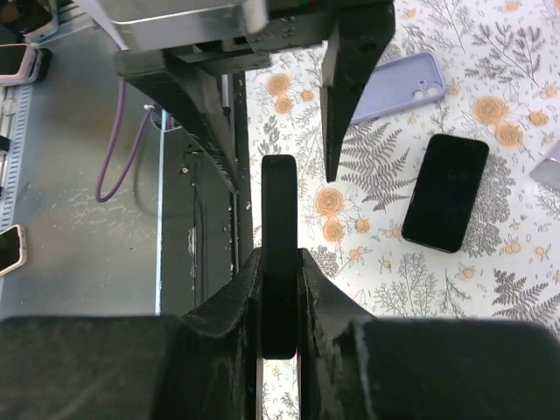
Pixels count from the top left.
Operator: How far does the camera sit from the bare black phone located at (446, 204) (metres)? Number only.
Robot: 0.420
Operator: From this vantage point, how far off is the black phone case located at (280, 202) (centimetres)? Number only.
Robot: 11.4
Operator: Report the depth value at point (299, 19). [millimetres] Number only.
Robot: 134
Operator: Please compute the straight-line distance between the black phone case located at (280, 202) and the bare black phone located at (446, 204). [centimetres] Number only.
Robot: 36.7
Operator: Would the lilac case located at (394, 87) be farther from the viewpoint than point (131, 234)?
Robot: Nope
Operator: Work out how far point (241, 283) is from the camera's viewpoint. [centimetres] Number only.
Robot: 10.2
